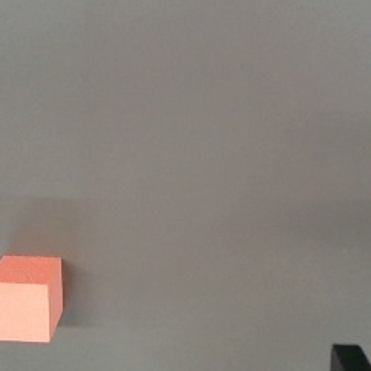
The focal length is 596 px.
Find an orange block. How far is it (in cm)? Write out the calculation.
Pixel: (23, 299)
Edges: (24, 256), (24, 342)
Size in pixels = 342 − 256 = 86 px
Real size ≈ 8.4 cm
Depth = focal length × real size ÷ size in pixels = 596 × 8.4 ÷ 86 = 58.2 cm
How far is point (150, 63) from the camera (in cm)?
56.0
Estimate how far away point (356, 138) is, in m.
0.581
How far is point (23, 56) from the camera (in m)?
0.556
